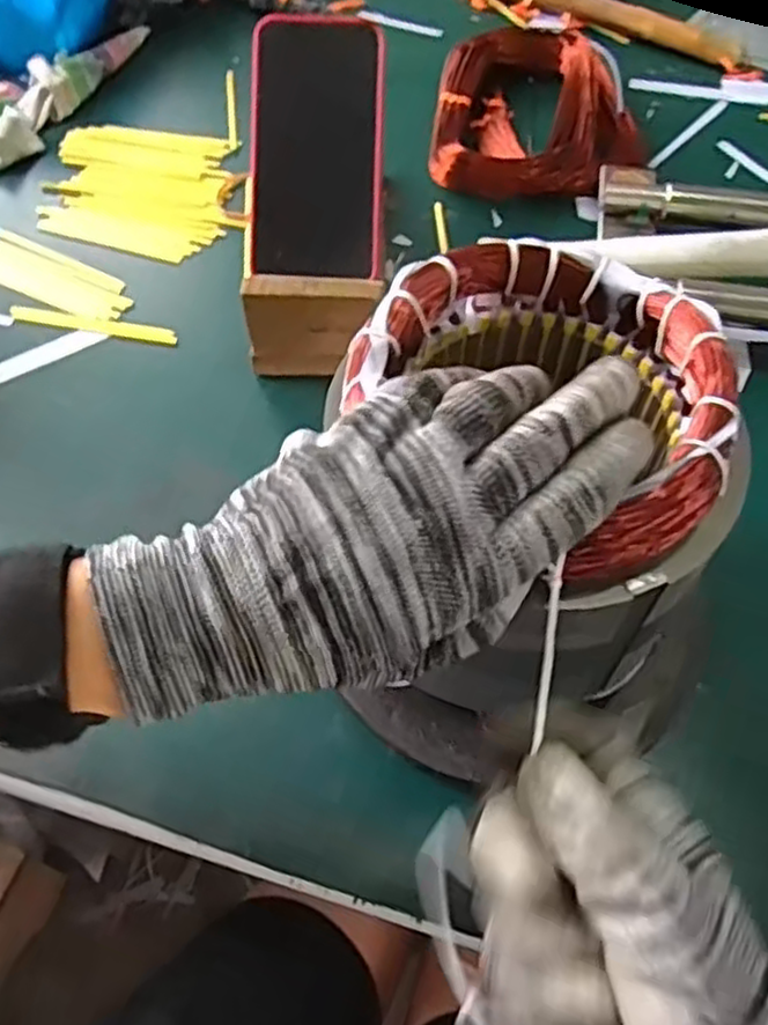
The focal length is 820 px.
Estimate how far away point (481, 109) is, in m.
0.605
